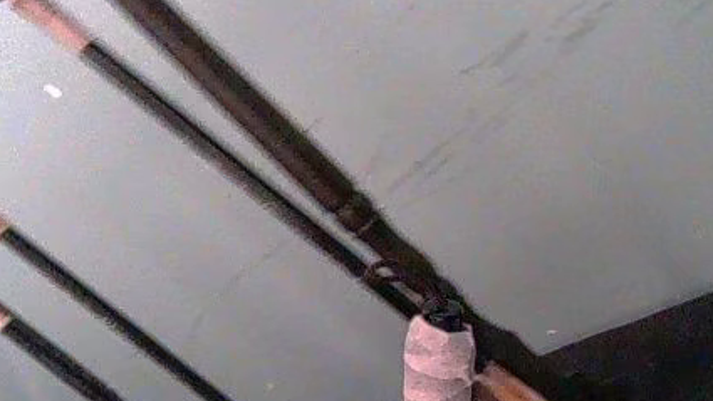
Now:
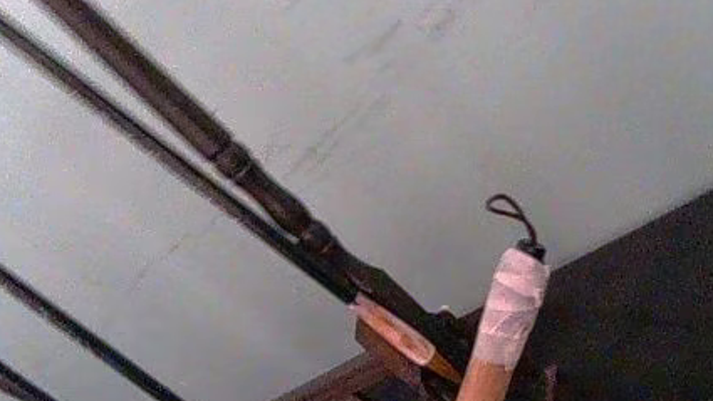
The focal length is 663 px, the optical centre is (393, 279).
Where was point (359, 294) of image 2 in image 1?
[491, 363]
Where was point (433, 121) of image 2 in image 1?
[557, 139]
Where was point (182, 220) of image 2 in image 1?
[276, 229]
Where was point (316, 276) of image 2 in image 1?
hidden
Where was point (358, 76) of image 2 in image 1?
[475, 88]
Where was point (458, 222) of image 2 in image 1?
[576, 246]
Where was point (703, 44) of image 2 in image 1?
out of view
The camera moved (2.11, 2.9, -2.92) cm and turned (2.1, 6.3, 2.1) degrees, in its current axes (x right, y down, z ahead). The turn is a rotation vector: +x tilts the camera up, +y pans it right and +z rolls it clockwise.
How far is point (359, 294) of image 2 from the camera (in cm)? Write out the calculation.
Match in image 1: (491, 363)
Lens distortion: small
With the camera's turn undone = (491, 363) rotated by (-2.1, -6.3, -2.1) degrees = (421, 385)
Disparity in y = 385 - 294 = 91 px
Pixels from centre = 385 - 279 = 106 px
Depth = (focal length * move down - pixels from centre * move ahead) / disparity = (663 * 2.9 - 106 * (-2.92)) / 91 = (1922.7 - (-309.52)) / 91 = 2232.22 / 91 = 24.5 cm
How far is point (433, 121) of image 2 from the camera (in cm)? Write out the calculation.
Match in image 1: (557, 139)
Lens distortion: small
With the camera's turn undone = (557, 139) rotated by (-2.1, -6.3, -2.1) degrees = (476, 162)
Disparity in x = 476 - 433 = 43 px
Pixels from centre = 476 - 393 = 83 px
Depth = (focal length * move right - pixels from centre * move ahead) / disparity = (663 * 2.11 - 83 * (-2.92)) / 43 = (1398.93 - (-242.36)) / 43 = 1641.29 / 43 = 38.2 cm
